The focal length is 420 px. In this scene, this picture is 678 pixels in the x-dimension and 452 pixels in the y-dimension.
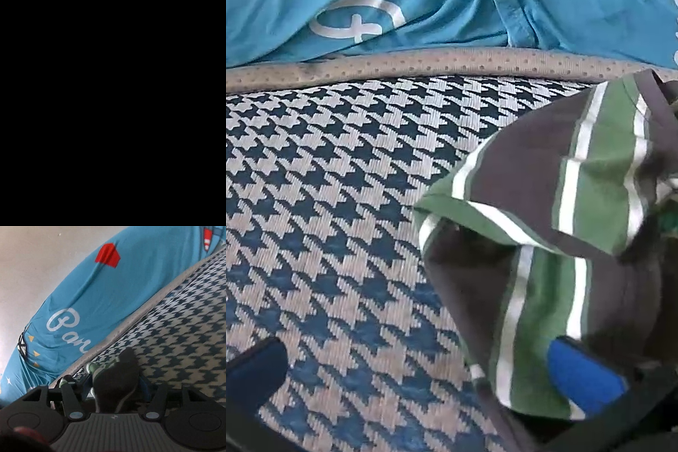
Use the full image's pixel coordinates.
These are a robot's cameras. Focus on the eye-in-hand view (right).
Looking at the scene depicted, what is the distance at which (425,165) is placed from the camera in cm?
24.2

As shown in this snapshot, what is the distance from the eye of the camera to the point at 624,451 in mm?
60

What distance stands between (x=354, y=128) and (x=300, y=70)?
96 millimetres

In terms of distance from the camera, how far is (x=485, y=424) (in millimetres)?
157

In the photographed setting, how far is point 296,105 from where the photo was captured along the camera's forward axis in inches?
11.17

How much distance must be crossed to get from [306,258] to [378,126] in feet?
0.342

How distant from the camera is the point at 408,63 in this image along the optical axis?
0.301 meters

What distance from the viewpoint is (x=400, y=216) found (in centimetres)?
21.9

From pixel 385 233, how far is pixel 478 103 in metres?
0.123

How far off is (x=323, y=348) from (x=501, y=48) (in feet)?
0.816

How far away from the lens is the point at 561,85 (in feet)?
0.983

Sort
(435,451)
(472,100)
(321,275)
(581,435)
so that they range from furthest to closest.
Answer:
(472,100) → (321,275) → (435,451) → (581,435)

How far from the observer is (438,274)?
178 millimetres

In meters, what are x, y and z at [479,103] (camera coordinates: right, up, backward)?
(0.019, 0.083, -0.279)

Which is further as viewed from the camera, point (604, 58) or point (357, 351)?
point (604, 58)

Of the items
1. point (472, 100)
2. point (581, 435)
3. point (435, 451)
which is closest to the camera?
point (581, 435)

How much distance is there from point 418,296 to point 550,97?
6.97 inches

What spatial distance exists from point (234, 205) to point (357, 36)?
0.169 meters

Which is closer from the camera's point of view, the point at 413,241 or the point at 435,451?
the point at 435,451

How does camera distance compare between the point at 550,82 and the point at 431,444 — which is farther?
the point at 550,82

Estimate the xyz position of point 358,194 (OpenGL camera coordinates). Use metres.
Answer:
(-0.052, 0.018, -0.229)

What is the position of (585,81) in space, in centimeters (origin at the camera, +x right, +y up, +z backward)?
(10.5, 11.2, -30.2)

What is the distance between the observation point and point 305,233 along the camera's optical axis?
0.213 m
